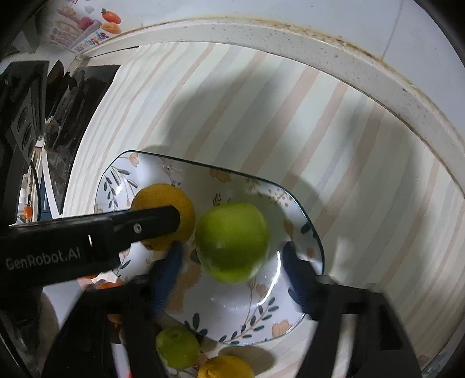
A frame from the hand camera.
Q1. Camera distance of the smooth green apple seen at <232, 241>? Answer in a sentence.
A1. In this image, the depth of the smooth green apple seen at <232, 241> is roughly 10.3 centimeters.

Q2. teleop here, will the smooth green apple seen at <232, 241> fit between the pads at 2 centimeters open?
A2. No

